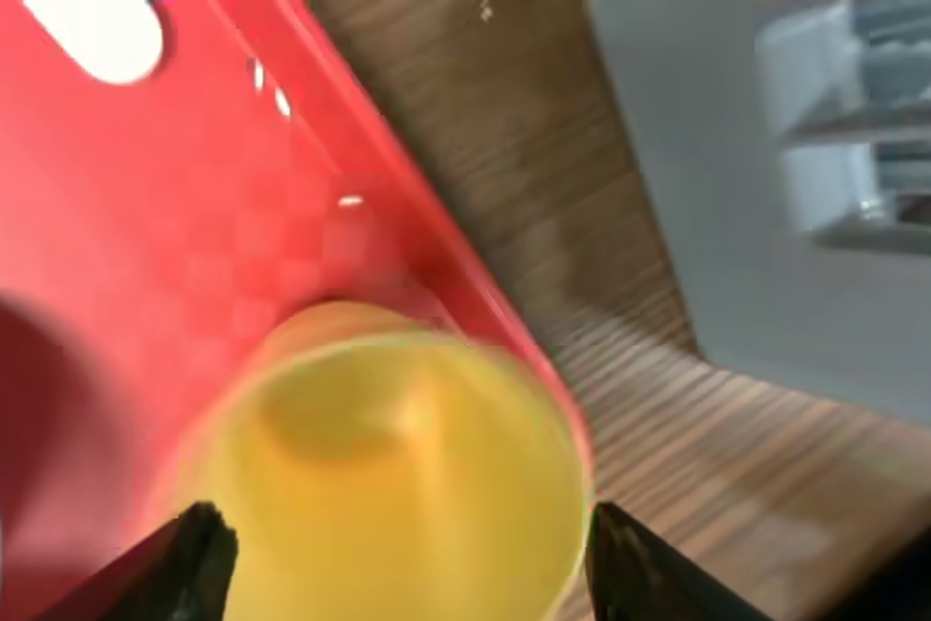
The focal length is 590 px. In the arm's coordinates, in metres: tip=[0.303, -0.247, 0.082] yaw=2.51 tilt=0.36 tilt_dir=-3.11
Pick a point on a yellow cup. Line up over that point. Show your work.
Yellow cup: pixel (386, 467)
Spot straight below the gripper: (331, 390)
Error right in the image ≈ 0.012 m
Error up in the image ≈ -0.018 m
Image right, in the arm's axes = (cos(yaw), sin(yaw)) = (cos(2.51), sin(2.51)) = (-0.807, 0.590)
Image up, in the arm's axes = (-sin(yaw), cos(yaw)) = (-0.590, -0.807)
Move = error right * image right + error up * image up = 0.012 * (-0.807, 0.590) + (-0.018) * (-0.590, -0.807) = (0.001, 0.022) m
New position = tip + move = (0.303, -0.247) + (0.001, 0.022) = (0.304, -0.225) m
Length of the move = sqrt(0.001^2 + 0.022^2) = 0.022 m
Lined up to begin with (within 0.02 m)? 0.022 >= 0.02, so no
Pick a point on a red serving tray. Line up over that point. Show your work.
Red serving tray: pixel (90, 225)
Spot straight below the gripper: (331, 390)
Error right in the image ≈ -0.058 m
Error up in the image ≈ 0.044 m
Image right, in the arm's axes = (cos(yaw), sin(yaw)) = (cos(2.51), sin(2.51)) = (-0.807, 0.590)
Image up, in the arm's axes = (-sin(yaw), cos(yaw)) = (-0.590, -0.807)
Move = error right * image right + error up * image up = -0.058 * (-0.807, 0.590) + 0.044 * (-0.590, -0.807) = (0.021, -0.070) m
New position = tip + move = (0.303, -0.247) + (0.021, -0.070) = (0.324, -0.317) m
Length of the move = sqrt(0.021^2 + (-0.070)^2) = 0.073 m
Lined up to begin with (within 0.02 m)? 0.073 >= 0.02, so no
